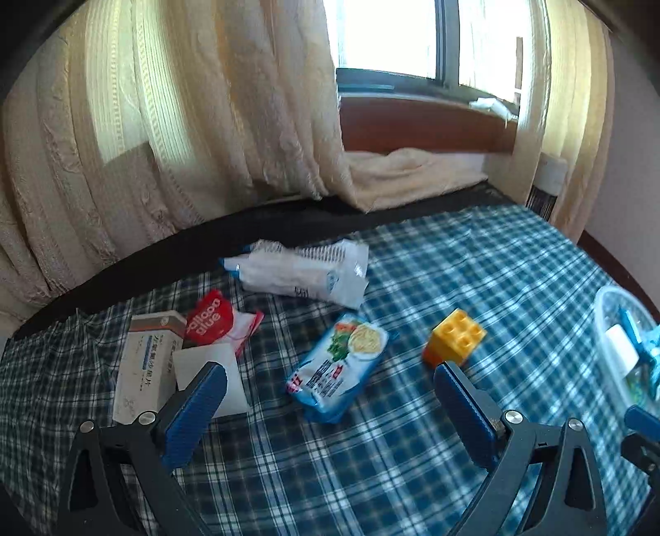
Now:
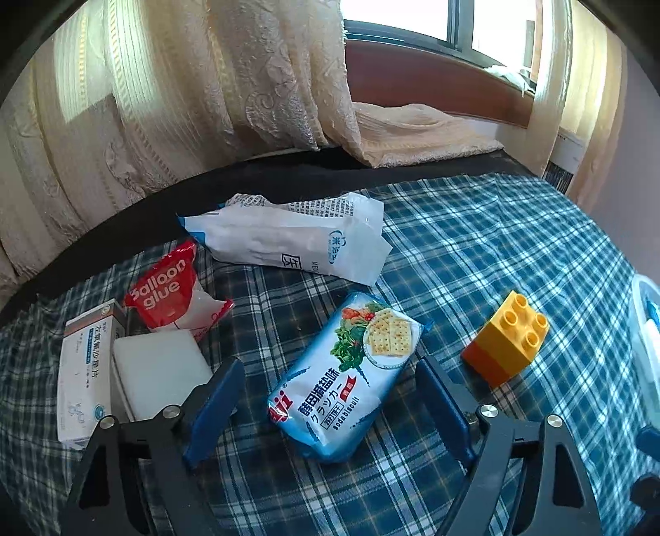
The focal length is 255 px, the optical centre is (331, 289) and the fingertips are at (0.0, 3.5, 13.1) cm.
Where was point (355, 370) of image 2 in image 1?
[342, 361]
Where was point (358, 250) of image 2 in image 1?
[348, 284]
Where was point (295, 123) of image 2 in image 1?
[302, 181]
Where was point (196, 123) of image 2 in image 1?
[221, 177]
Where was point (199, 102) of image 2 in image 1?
[226, 162]
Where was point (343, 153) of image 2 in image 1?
[340, 201]
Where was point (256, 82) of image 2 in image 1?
[271, 149]
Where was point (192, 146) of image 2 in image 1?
[217, 194]
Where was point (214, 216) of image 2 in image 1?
[245, 259]
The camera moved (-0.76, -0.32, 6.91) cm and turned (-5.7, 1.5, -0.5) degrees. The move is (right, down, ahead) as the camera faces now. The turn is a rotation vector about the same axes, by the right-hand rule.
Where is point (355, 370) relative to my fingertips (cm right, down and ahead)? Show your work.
In image 1: (342, 361)
Lens distortion: small
Corrected for the turn = (342, 361) rotated by (5.7, -1.5, 0.5) degrees = (335, 334)
Disparity in y = 334 - 370 = -36 px
Pixels from centre = 334 - 289 = 45 px
Depth = (focal length * move down - pixels from centre * move ahead) / disparity = (255 * (-0.32) - 45 * 6.91) / (-36) = (-81.6 - 310.95) / (-36) = -392.55 / (-36) = 10.9 cm
Right of the camera ≈ 1.1 cm
Down from the camera ≈ 3.6 cm
From the fingertips = (right, down, depth) - fingertips = (1.1, 3.6, 10.9) - (0.0, 3.5, 13.1) = (1.1, 0.1, -2.2) cm
If I closed now, would that point be between the fingertips? yes
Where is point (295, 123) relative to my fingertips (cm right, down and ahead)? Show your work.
In image 1: (302, 181)
Lens distortion: too large to triangulate
Depth by eye ≈ 19.4 cm
Right of the camera ≈ -3.3 cm
Down from the camera ≈ -15.1 cm
From the fingertips = (right, down, depth) - fingertips = (-3.3, -15.1, 19.4) - (0.0, 3.5, 13.1) = (-3.3, -18.6, 6.3) cm
If I closed now, would that point be between the fingertips? no
